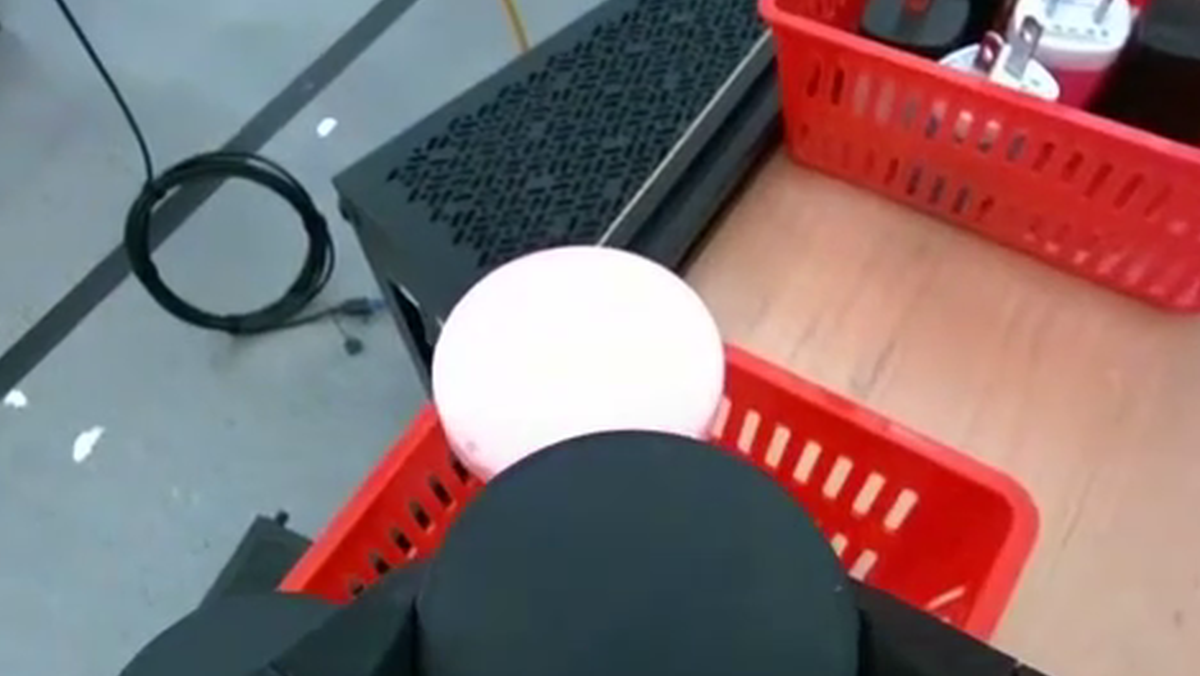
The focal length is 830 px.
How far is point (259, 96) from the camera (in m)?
1.601
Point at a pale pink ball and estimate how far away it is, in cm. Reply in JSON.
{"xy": [579, 359], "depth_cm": 12.3}
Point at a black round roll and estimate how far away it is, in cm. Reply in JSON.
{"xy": [638, 654], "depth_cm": 8.2}
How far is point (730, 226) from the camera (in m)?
0.257
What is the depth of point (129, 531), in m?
1.214
